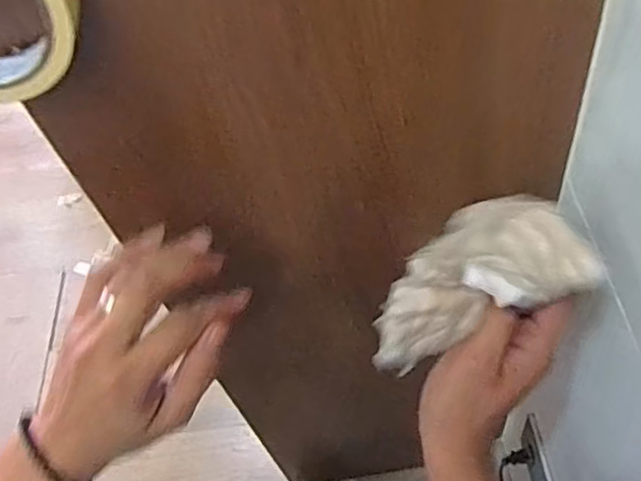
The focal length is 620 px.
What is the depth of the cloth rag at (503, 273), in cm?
43.9
